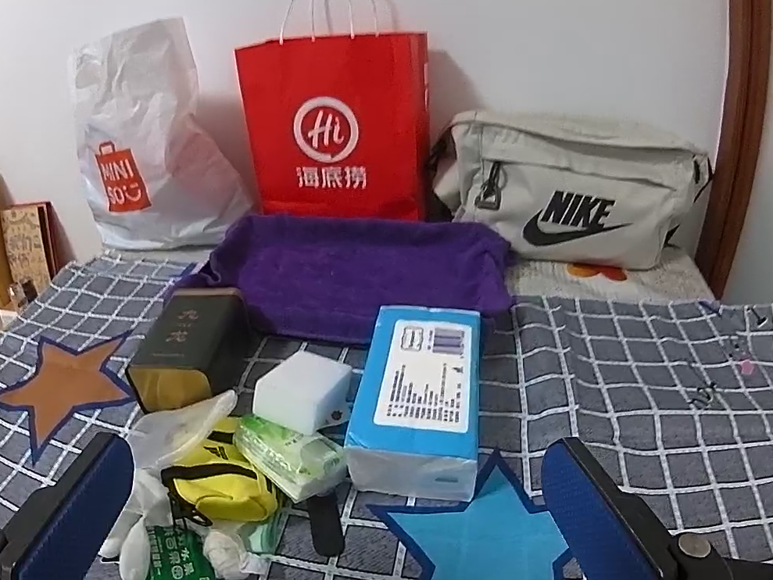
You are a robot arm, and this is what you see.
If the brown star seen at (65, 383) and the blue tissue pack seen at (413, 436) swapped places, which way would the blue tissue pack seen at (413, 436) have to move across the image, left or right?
Left
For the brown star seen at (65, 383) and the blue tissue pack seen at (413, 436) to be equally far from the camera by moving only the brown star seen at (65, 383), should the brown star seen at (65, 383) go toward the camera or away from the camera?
Toward the camera
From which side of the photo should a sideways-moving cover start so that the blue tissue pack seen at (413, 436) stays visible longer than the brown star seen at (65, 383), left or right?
Left
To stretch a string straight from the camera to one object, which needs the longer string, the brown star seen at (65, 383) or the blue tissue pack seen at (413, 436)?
The brown star
